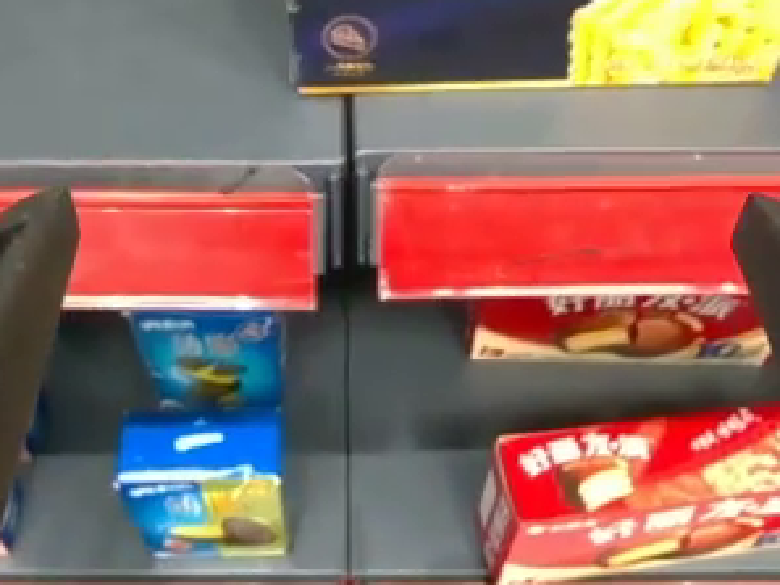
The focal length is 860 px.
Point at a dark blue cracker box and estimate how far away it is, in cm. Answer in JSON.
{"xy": [200, 470], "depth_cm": 49.8}
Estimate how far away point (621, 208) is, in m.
0.264
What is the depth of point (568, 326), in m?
0.649
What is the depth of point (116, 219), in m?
0.265
